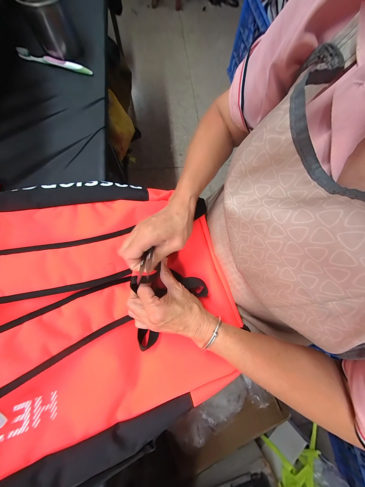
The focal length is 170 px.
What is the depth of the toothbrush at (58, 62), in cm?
41.9
